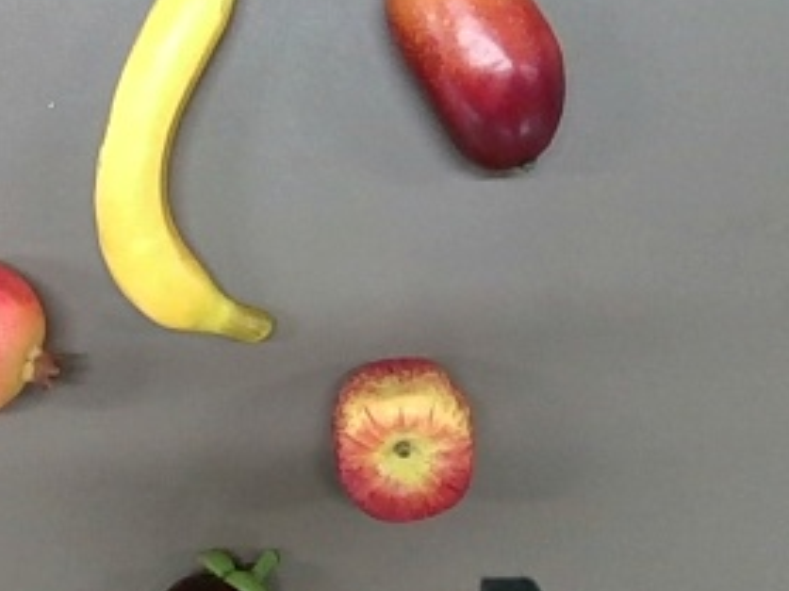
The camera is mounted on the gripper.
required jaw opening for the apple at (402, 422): 62 mm
